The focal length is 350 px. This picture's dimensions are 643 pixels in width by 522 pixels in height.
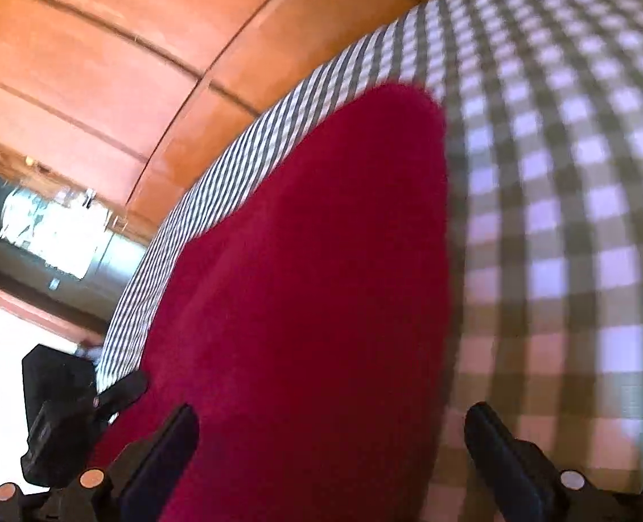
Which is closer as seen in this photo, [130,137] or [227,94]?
[227,94]

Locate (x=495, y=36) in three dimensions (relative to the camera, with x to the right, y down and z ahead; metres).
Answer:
(0.165, -0.227, 0.260)

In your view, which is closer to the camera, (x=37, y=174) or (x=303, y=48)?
(x=303, y=48)

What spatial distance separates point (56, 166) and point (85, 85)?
381 mm

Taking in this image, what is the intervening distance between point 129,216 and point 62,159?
33.8cm

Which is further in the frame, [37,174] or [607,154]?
[37,174]

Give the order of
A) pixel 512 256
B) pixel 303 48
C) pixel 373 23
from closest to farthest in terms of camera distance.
pixel 512 256 < pixel 373 23 < pixel 303 48

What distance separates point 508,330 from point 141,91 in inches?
34.63

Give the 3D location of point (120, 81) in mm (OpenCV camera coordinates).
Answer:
(-475, -452, 661)

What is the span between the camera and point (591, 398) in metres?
0.099

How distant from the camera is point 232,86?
67.9 centimetres

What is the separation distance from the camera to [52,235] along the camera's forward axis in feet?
8.340

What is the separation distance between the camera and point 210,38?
567mm

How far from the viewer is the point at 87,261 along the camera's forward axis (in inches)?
106.54

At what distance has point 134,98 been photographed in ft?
2.334

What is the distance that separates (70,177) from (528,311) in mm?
1269

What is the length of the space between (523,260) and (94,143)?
1.072 metres

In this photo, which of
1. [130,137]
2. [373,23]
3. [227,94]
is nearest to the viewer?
[373,23]

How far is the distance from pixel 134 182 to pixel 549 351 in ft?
3.675

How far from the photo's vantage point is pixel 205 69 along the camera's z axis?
0.642m

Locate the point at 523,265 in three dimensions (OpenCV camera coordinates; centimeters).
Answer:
(9.9, -0.1, 15.2)

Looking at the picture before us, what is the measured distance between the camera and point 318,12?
1.569 feet

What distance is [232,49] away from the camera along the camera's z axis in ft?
1.922
